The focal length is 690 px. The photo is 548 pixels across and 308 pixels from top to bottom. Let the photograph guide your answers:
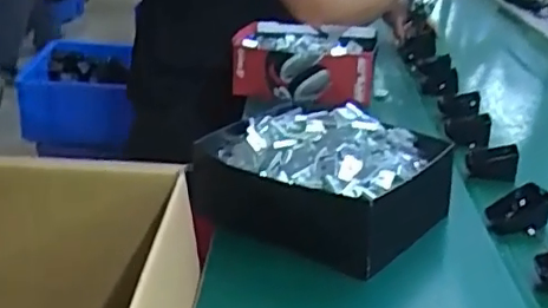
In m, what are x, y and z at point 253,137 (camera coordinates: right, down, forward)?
(-0.023, -0.019, 0.783)

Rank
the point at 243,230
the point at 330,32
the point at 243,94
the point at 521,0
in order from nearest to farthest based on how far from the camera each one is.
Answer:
the point at 243,230, the point at 243,94, the point at 330,32, the point at 521,0

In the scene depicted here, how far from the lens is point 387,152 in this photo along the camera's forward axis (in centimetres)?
75.5

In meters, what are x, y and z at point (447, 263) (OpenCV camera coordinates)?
(0.180, 0.114, 0.717)

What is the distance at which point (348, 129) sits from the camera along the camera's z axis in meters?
0.773

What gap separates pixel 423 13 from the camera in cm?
156.5

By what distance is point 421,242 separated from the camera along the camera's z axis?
0.734 meters

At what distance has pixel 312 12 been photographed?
138.2cm

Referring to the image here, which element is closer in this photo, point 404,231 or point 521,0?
point 404,231

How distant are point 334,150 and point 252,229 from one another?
123mm

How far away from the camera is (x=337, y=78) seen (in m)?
1.151

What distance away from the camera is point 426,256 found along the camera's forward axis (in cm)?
71.9

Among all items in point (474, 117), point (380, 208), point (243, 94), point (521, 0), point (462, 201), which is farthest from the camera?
point (521, 0)

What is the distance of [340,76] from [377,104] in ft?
0.304

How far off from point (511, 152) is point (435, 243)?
0.825 ft

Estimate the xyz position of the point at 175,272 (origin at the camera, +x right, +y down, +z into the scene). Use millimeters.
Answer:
(-92, 110, 645)

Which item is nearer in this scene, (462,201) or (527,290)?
(527,290)

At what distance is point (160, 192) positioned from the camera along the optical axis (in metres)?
0.645

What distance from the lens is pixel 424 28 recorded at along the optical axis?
158.6 centimetres

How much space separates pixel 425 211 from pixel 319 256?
13.8 cm

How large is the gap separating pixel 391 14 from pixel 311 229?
0.920 metres

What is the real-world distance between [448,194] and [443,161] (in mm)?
61
